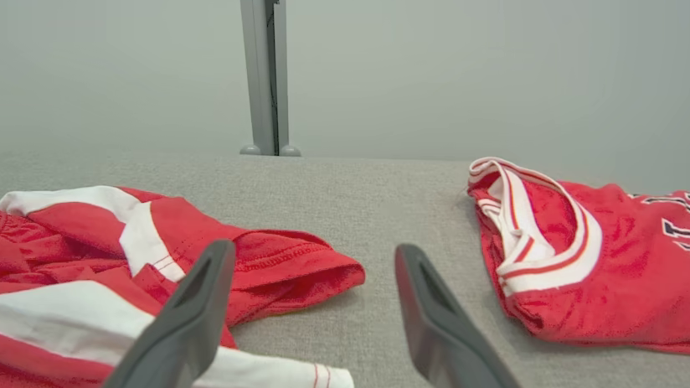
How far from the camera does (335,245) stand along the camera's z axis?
28.7cm

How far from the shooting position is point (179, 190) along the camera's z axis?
34.8 centimetres

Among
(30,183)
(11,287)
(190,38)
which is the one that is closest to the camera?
(11,287)

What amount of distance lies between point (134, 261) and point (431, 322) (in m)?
0.185

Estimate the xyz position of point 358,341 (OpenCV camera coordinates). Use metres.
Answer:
(0.007, 0.080, 0.218)

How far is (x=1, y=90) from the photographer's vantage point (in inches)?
26.82

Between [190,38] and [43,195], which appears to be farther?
[190,38]

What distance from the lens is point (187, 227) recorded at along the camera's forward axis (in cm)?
23.3

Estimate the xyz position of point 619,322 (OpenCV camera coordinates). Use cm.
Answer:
(14.5, 6.8, 21.9)

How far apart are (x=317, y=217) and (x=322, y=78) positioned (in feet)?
1.324

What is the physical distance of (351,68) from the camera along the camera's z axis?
0.659 meters

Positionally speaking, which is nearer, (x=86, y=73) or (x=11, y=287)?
(x=11, y=287)

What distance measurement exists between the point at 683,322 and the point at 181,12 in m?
0.675

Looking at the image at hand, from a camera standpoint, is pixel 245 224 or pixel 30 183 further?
pixel 30 183

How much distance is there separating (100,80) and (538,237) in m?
0.701

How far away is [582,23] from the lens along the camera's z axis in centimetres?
61.7

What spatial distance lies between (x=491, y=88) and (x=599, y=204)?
15.79 inches

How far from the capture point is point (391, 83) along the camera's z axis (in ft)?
2.196

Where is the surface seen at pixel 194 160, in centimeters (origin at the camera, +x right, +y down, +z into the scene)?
(-15.3, -3.5, 41.1)

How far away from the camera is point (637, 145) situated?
0.705m

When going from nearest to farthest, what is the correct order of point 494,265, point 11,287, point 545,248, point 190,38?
point 11,287
point 545,248
point 494,265
point 190,38

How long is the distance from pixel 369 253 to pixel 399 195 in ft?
0.302

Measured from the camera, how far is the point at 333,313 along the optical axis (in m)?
0.233
